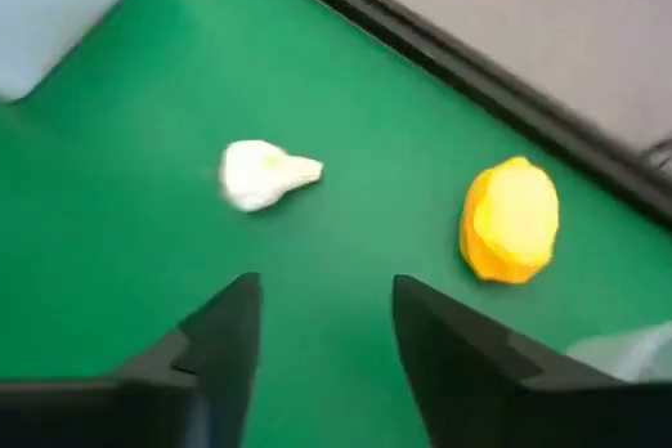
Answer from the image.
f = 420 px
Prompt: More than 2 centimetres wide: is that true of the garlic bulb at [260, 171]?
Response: Yes.

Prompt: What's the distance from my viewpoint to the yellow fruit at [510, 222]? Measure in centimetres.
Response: 21.5 centimetres.

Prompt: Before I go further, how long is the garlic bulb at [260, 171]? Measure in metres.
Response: 0.064 metres.

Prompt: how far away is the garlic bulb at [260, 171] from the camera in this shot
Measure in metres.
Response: 0.253 metres.

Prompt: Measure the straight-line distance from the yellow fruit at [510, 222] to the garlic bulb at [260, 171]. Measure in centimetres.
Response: 14.0 centimetres.

